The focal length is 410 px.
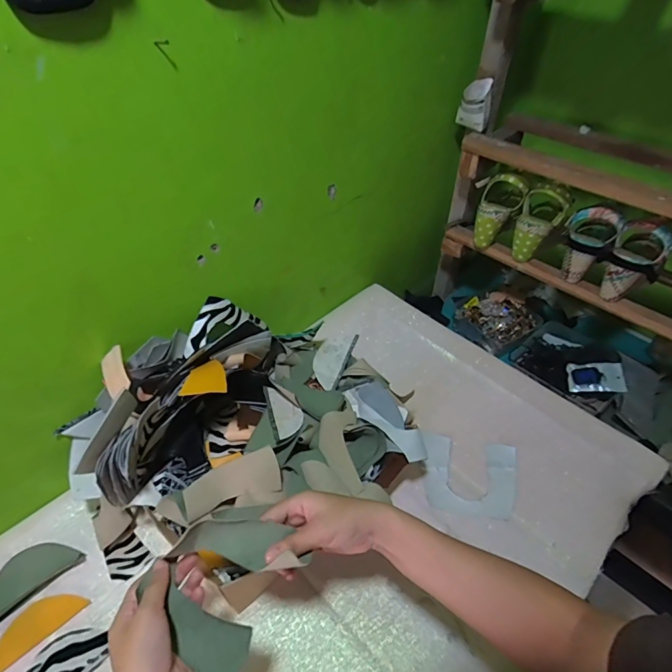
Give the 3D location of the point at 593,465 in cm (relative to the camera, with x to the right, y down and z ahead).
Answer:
(39.6, 19.8, 63.2)

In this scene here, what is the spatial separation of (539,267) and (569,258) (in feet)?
0.19

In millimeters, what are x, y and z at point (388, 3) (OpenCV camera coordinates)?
(73, -466, 575)

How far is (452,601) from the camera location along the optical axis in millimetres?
373

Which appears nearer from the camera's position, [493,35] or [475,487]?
[475,487]

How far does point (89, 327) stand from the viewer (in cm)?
51.3

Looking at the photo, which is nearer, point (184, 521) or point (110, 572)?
point (184, 521)

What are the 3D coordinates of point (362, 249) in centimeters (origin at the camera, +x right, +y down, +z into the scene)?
(5.5, -18.2, 85.8)

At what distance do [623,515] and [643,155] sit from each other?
574 mm

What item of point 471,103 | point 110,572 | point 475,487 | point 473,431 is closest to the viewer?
point 110,572

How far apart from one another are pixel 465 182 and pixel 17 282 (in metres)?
0.77

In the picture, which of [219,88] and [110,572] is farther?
[110,572]

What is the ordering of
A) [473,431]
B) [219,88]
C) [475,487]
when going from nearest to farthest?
1. [219,88]
2. [475,487]
3. [473,431]

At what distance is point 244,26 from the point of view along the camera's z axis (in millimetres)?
452

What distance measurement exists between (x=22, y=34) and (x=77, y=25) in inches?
1.68

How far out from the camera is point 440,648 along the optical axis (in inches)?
19.02

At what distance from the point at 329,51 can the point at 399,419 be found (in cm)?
51.7

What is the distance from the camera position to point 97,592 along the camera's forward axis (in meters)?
0.52

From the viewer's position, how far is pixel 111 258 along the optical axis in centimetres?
49.8

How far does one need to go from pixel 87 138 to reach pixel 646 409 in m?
0.99

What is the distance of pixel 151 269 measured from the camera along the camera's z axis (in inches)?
21.34

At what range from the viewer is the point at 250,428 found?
537 millimetres

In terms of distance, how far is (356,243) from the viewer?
0.84m
